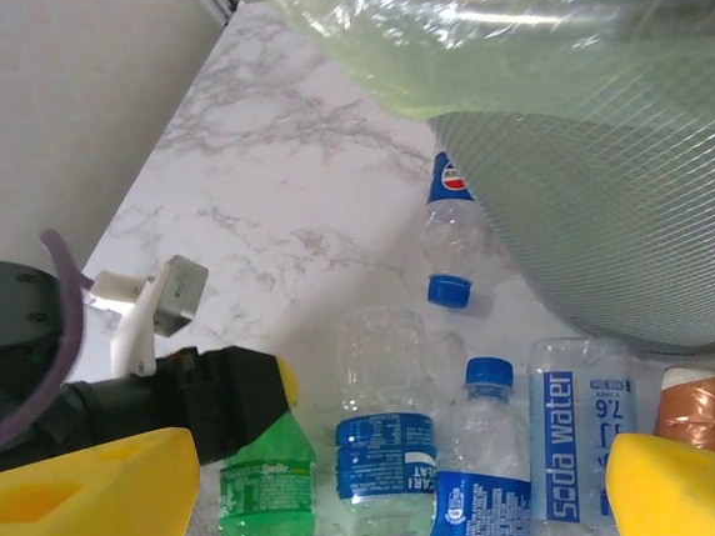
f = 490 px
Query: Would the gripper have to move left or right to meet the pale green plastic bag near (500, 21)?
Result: Easy: right.
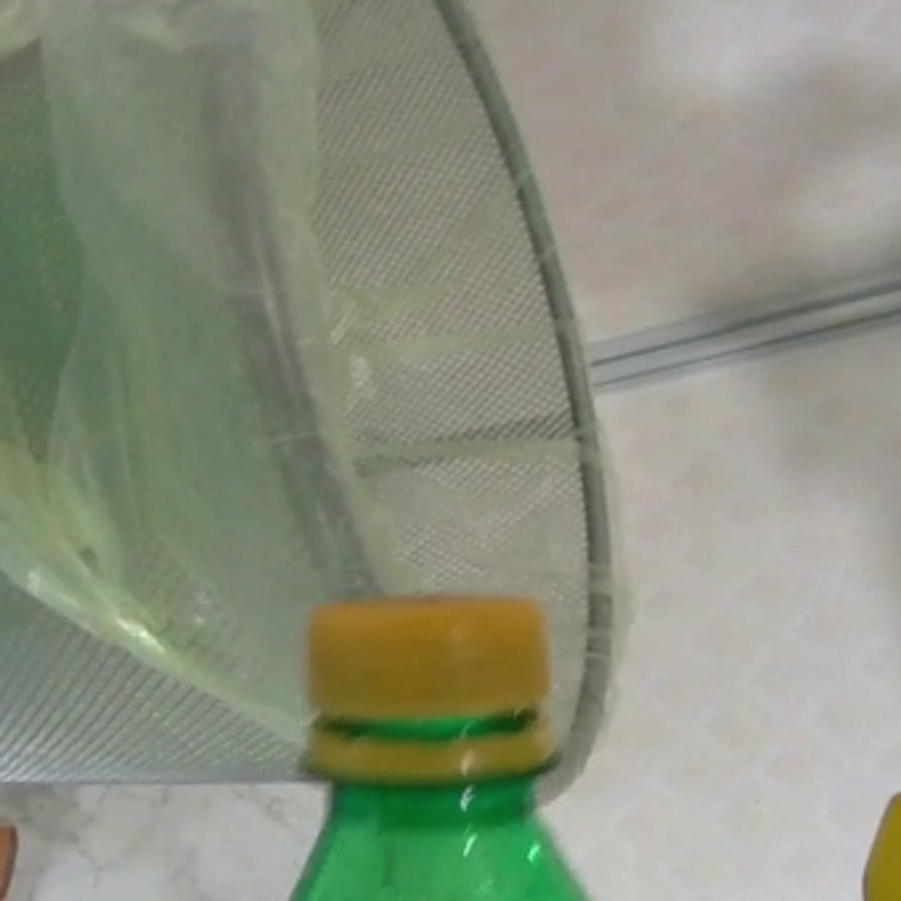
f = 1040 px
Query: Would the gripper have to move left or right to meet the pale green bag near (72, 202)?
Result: Easy: left.
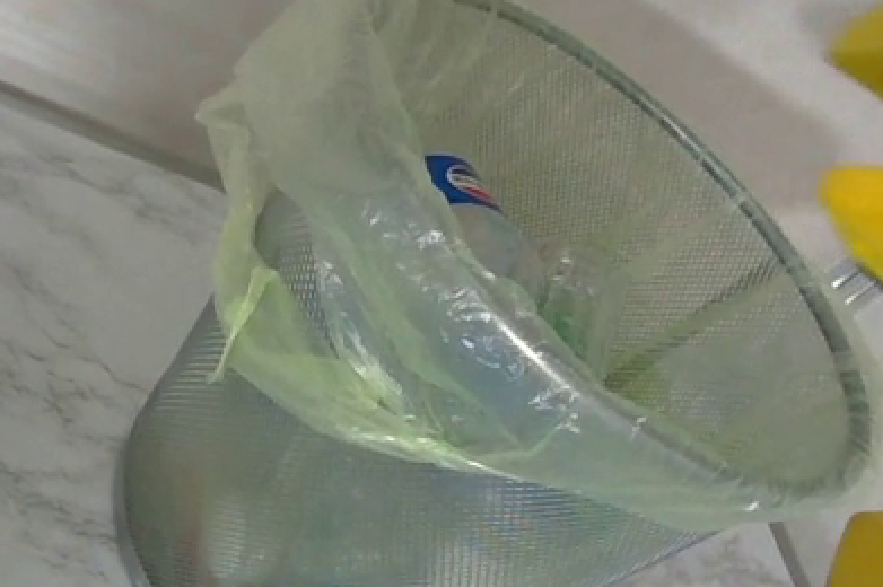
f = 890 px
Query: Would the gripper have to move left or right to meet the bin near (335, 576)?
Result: Easy: left.
